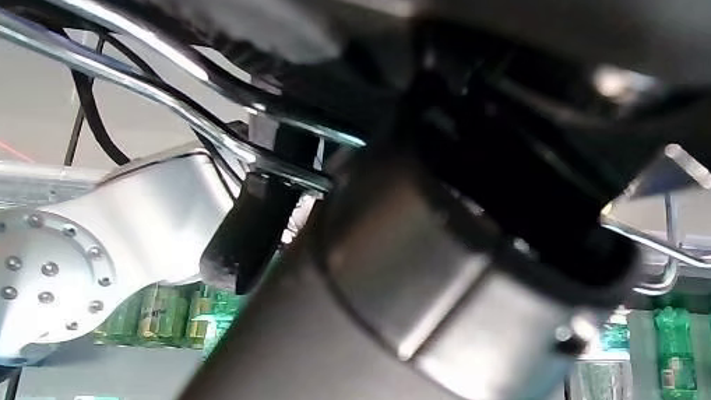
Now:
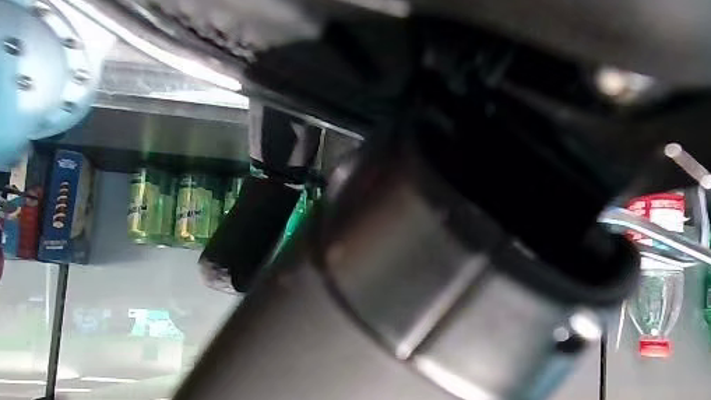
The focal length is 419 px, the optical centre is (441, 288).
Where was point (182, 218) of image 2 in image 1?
[146, 318]
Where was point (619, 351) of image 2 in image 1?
out of view
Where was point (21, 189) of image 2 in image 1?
out of view
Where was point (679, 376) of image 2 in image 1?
out of view
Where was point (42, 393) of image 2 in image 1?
out of view
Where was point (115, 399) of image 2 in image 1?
out of view
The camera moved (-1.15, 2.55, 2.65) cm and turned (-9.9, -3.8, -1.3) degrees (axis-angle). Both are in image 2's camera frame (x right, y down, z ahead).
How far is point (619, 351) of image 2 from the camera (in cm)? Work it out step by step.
Match in image 1: out of view, so can't triangulate
Depth ≈ 71.3 cm
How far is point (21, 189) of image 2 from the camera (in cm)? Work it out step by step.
Match in image 1: out of view, so can't triangulate
Depth ≈ 53.3 cm
